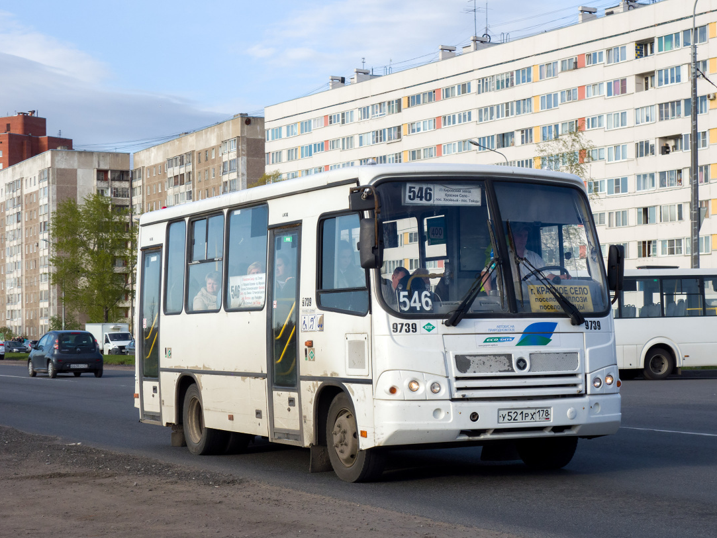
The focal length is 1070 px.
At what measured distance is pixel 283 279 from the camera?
1112cm

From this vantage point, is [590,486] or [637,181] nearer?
[590,486]

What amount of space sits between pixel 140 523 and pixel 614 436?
25.0 feet

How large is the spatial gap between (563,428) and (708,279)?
23344 mm

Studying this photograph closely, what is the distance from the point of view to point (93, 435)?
15929mm

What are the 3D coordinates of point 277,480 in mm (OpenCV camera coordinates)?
(-807, 2096, 10587)

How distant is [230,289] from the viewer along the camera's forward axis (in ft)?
40.1

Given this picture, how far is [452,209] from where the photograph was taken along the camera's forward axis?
32.3 feet

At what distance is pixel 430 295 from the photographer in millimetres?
9521

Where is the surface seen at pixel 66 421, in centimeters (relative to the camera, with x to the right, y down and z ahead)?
(-512, 266, 1880)

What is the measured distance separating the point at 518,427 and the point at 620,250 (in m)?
2.10

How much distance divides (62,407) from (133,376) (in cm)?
2013

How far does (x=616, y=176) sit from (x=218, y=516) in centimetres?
7446

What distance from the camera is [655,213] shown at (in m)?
76.9

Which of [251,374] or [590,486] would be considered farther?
[251,374]

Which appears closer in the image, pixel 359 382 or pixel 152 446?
pixel 359 382

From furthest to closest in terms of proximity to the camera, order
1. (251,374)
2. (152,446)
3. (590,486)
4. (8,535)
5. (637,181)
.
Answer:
1. (637,181)
2. (152,446)
3. (251,374)
4. (590,486)
5. (8,535)

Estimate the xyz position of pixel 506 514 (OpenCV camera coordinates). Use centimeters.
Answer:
(115, 191, 828)

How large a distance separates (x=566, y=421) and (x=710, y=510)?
1.67 meters

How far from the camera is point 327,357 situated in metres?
10.2

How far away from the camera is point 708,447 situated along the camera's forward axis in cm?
1253

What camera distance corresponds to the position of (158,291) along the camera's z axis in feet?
46.8

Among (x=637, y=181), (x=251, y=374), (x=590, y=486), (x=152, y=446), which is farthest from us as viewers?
(x=637, y=181)
